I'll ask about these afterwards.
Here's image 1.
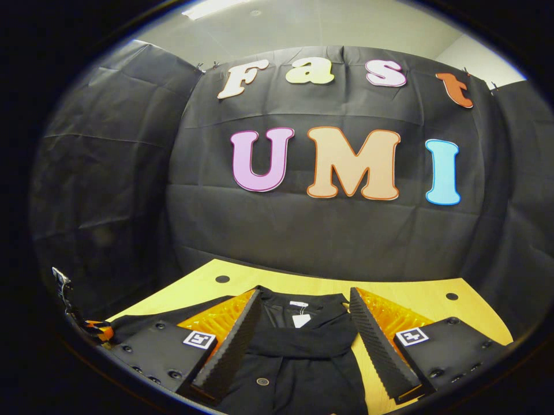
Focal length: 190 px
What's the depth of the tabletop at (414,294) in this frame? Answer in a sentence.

The tabletop at (414,294) has a depth from the camera of 0.44 meters.

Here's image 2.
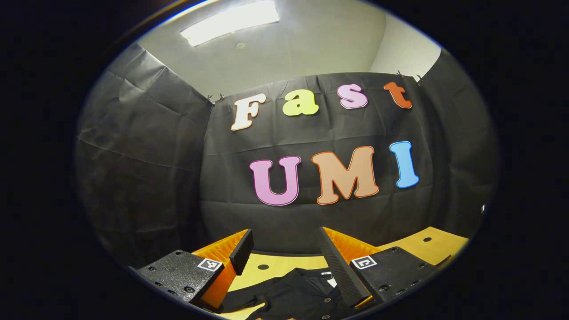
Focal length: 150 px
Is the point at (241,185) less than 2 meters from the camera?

yes

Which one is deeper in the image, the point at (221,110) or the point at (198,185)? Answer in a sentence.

Of the point at (198,185) and the point at (221,110), the more remote from the camera is the point at (221,110).

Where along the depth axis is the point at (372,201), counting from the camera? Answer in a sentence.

The z-distance from the camera to the point at (372,201) is 0.55 meters.

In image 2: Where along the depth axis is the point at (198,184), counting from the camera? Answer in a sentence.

From where the picture was taken, the point at (198,184) is about 0.84 meters away.

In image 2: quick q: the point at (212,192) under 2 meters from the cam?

yes

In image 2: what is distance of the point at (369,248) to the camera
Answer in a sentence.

The distance between the lens and the point at (369,248) is 0.08 meters.

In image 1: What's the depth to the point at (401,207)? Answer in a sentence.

The estimated depth of the point at (401,207) from the camera is 0.59 meters.

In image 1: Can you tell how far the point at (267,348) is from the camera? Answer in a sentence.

The photo places the point at (267,348) at a depth of 0.29 meters.

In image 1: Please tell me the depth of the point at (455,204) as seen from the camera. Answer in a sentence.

Along the camera's viewing axis, the point at (455,204) is 0.49 meters out.

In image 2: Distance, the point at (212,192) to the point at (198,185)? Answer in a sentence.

The distance from the point at (212,192) to the point at (198,185) is 0.13 meters.

